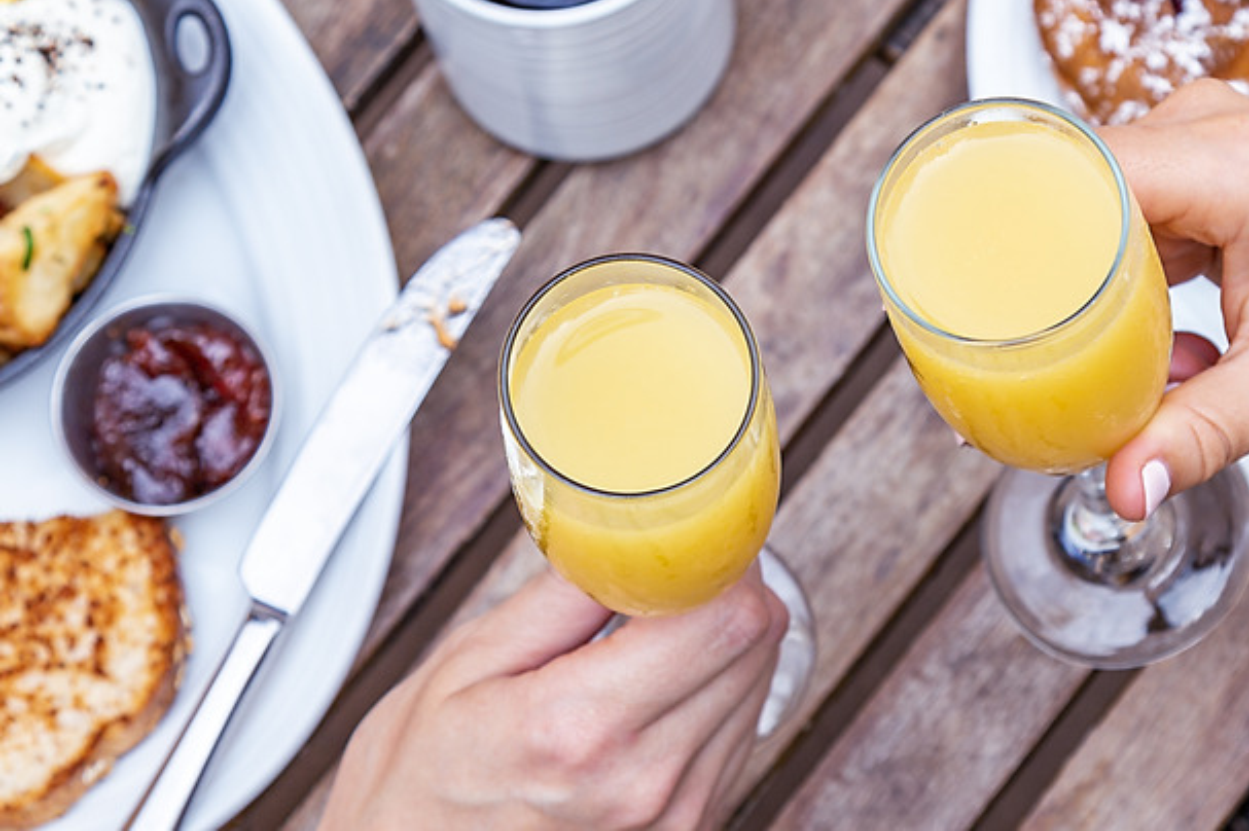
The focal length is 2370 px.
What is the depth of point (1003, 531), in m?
0.64
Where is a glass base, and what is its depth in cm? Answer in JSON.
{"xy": [1120, 574], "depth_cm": 64.2}
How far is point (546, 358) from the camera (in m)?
0.52
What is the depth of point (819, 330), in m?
0.64
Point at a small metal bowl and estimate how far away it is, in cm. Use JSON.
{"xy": [114, 344], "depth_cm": 60.1}
